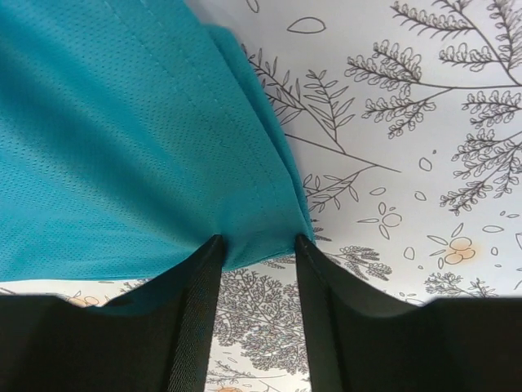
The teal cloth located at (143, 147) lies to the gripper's left.
